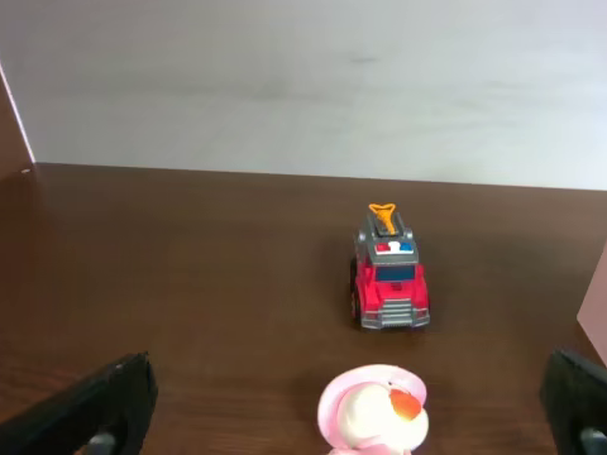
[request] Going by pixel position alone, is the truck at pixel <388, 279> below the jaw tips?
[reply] No.
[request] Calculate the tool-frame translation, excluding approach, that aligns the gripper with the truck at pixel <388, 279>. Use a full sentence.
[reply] The gripper should go 30 mm to the right and 112 mm down.
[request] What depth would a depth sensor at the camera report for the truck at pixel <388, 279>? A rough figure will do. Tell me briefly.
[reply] That's 334 mm.
